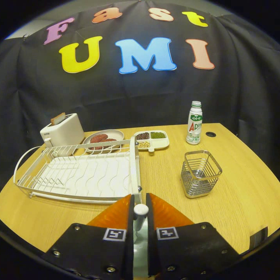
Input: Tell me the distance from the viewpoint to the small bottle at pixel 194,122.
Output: 45.4 cm.
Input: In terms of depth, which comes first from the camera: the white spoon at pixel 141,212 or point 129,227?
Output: Point 129,227.
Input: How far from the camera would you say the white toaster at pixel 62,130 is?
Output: 45.7 cm.
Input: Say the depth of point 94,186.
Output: 33.3 cm.
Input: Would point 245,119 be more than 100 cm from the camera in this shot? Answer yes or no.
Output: No.
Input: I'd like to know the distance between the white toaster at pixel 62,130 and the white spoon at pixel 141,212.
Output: 49.7 cm.
